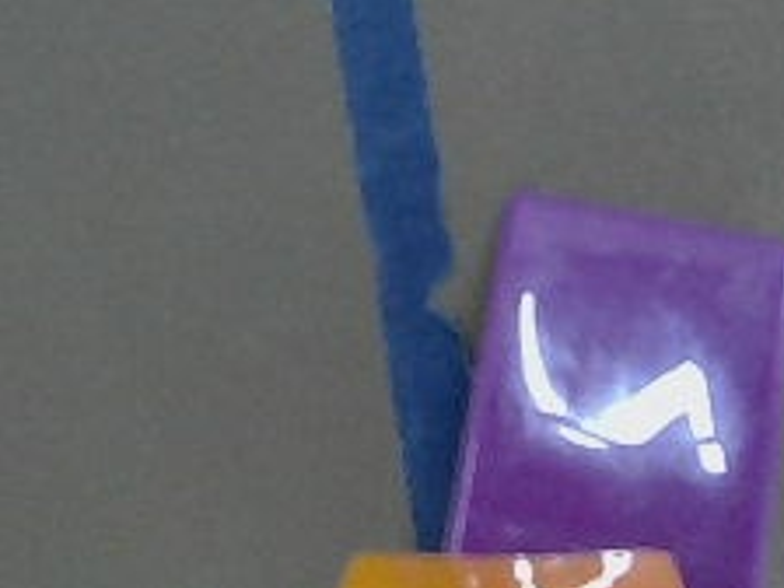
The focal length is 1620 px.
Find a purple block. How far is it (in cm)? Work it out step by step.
Pixel: (635, 365)
Edge pixels: (459, 484), (763, 535)
Size in pixels = √((763 − 459)² + (535 − 484)²) = 308 px
True size ≈ 3.5 cm
Distance = focal length × true size ÷ size in pixels = 1620 × 3.5 ÷ 308 = 18.4 cm
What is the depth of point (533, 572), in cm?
14.3
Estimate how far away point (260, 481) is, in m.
0.19
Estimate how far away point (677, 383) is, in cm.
18.5
